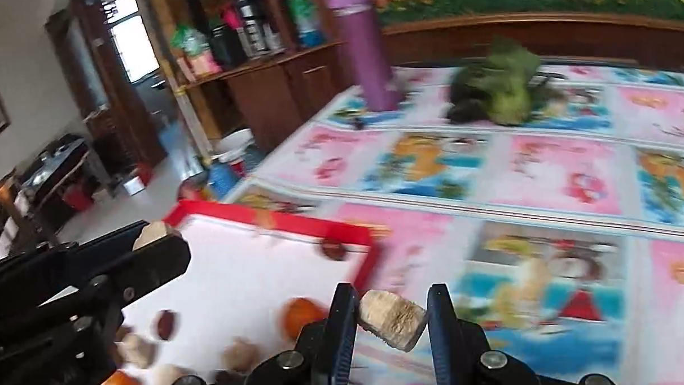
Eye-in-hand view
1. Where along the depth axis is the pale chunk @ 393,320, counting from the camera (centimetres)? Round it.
That's 11 cm.
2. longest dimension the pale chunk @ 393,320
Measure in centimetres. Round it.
Looks like 2 cm.
